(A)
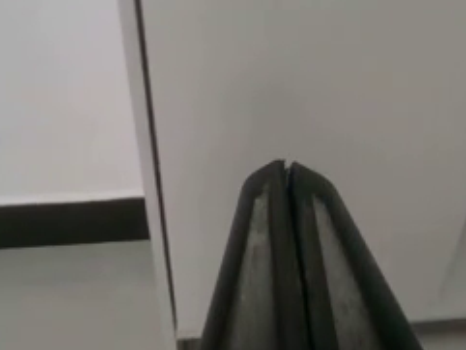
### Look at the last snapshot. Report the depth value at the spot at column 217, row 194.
approx. 17.0 inches

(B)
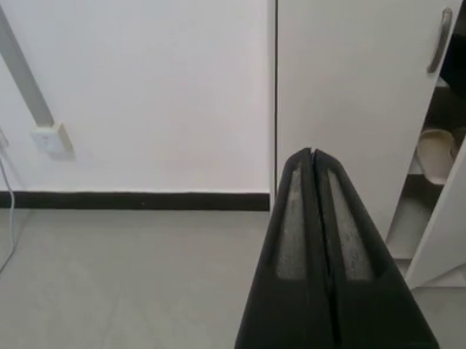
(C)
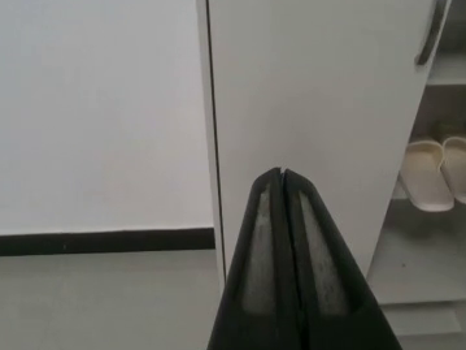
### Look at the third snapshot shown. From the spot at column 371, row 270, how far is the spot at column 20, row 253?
approx. 31.4 inches

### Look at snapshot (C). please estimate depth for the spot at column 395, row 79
approx. 18.0 inches

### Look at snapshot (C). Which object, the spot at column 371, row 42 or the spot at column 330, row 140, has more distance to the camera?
the spot at column 330, row 140

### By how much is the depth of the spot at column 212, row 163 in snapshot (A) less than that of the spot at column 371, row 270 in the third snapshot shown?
15.5 inches

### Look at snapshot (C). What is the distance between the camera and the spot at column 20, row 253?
approx. 39.8 inches

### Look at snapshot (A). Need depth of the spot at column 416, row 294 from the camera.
approx. 21.5 inches

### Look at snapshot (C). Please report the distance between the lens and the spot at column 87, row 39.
approx. 27.7 inches

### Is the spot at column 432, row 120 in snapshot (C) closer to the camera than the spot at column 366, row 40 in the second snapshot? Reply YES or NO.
NO

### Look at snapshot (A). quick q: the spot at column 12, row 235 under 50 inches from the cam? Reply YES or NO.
YES

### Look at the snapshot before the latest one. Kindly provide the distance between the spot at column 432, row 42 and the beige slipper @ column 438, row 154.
approx. 13.3 inches

